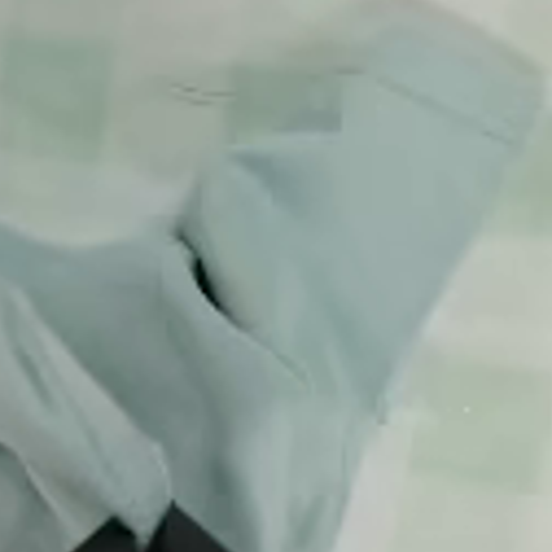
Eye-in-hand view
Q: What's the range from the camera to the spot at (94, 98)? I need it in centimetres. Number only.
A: 32.9
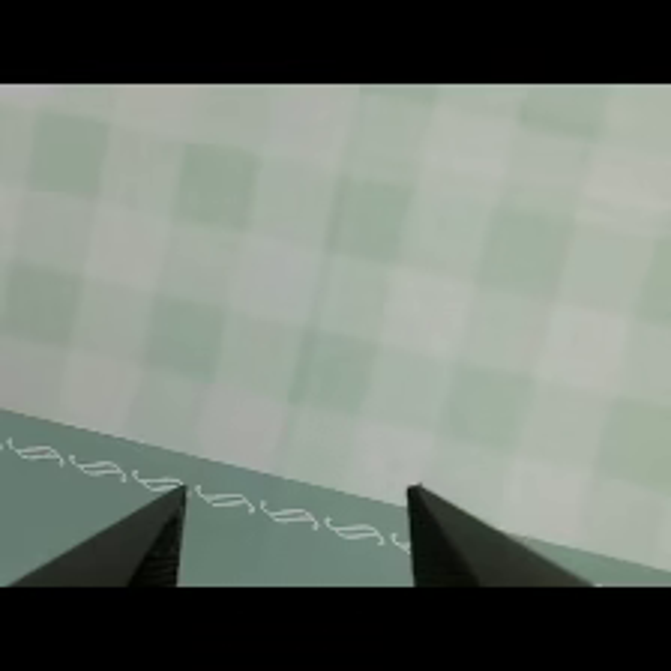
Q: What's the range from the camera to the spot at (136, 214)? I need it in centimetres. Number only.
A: 35.4
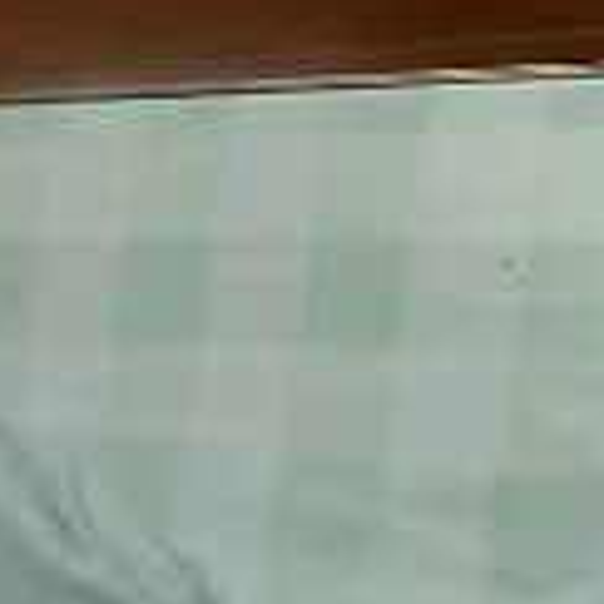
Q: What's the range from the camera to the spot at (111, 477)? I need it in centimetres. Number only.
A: 42.4
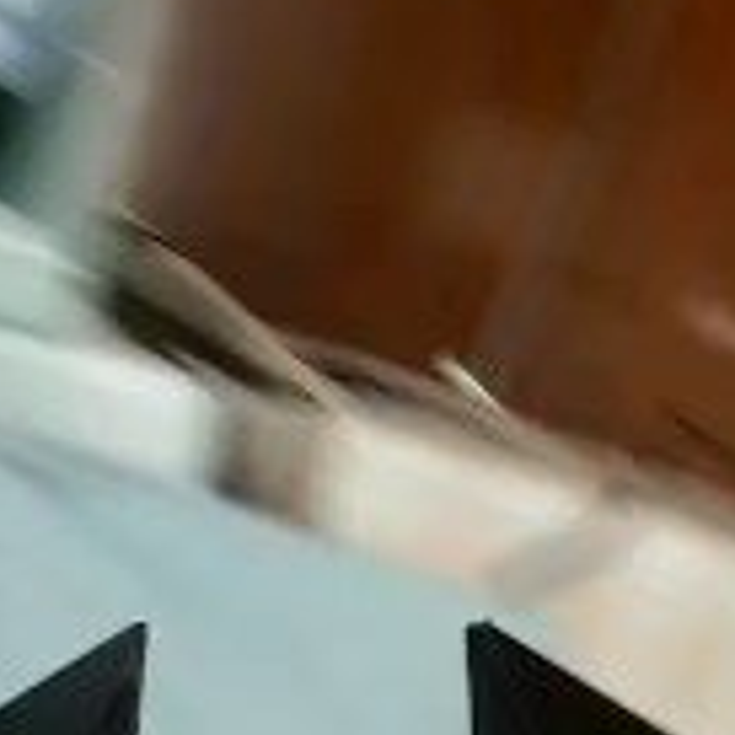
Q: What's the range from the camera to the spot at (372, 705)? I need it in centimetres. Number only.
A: 46.6
